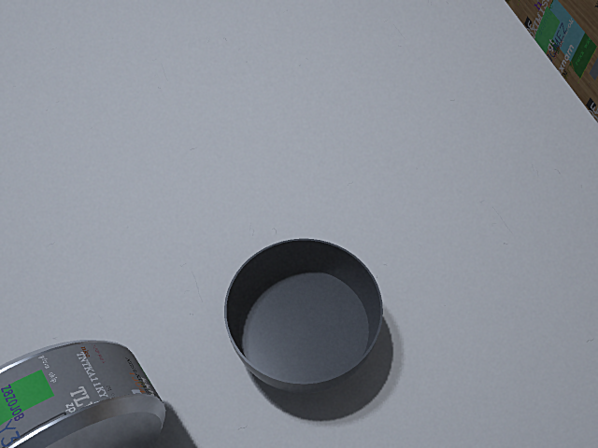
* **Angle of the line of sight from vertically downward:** 34 degrees
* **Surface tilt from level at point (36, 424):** 13 degrees
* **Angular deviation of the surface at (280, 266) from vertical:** 13 degrees
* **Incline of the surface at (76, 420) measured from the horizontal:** 50 degrees
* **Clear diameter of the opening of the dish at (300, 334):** 71 millimetres
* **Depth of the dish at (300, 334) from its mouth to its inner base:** 25 millimetres
